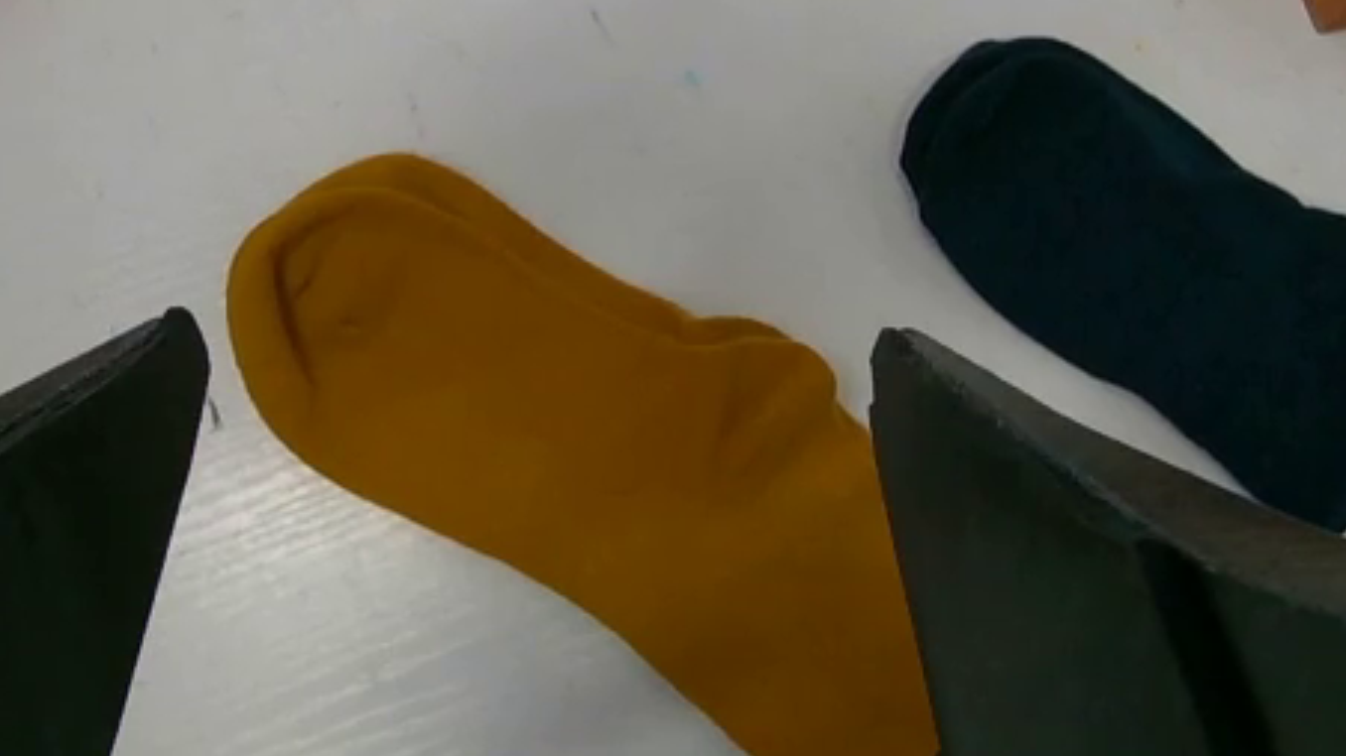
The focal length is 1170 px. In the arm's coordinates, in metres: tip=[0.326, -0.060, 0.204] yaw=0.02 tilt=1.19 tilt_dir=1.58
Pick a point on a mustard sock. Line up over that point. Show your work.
Mustard sock: at (653, 456)
Spot straight below the gripper: (558, 474)
Gap right in the image: about 0.027 m
Gap up in the image: about 0.005 m
Image right, in the arm's axes = (cos(yaw), sin(yaw)) = (cos(0.02), sin(0.02)) = (1.000, 0.020)
Image up, in the arm's axes = (-sin(yaw), cos(yaw)) = (-0.020, 1.000)
Move = gap right * image right + gap up * image up = 0.027 * (1.000, 0.020) + 0.005 * (-0.020, 1.000) = (0.027, 0.006) m
New position = tip + move = (0.326, -0.060) + (0.027, 0.006) = (0.353, -0.054) m
Distance to move = sqrt(0.027^2 + 0.006^2) = 0.028 m
Already lined up (within 0.02 m)? 0.028 >= 0.02, so no
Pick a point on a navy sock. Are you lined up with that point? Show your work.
Navy sock: at (1314, 349)
Spot straight below the gripper: (558, 474)
Gap right in the image: about 0.219 m
Gap up in the image: about 0.036 m
Image right, in the arm's axes = (cos(yaw), sin(yaw)) = (cos(0.02), sin(0.02)) = (1.000, 0.020)
Image up, in the arm's axes = (-sin(yaw), cos(yaw)) = (-0.020, 1.000)
Move = gap right * image right + gap up * image up = 0.219 * (1.000, 0.020) + 0.036 * (-0.020, 1.000) = (0.218, 0.040) m
New position = tip + move = (0.326, -0.060) + (0.218, 0.040) = (0.544, -0.020) m
Distance to move = sqrt(0.218^2 + 0.040^2) = 0.222 m
Lined up (within 0.02 m)? 0.222 >= 0.02, so no
